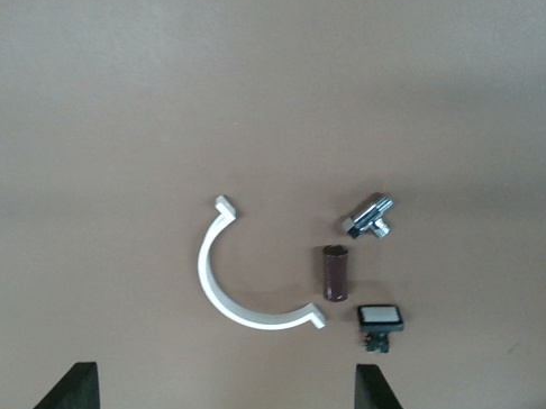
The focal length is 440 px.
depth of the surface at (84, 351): 57.6 centimetres
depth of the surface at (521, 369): 55.7 centimetres
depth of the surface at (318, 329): 55.1 centimetres
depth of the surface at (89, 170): 49.5 centimetres
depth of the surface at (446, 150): 47.3 centimetres
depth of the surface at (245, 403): 59.3 centimetres
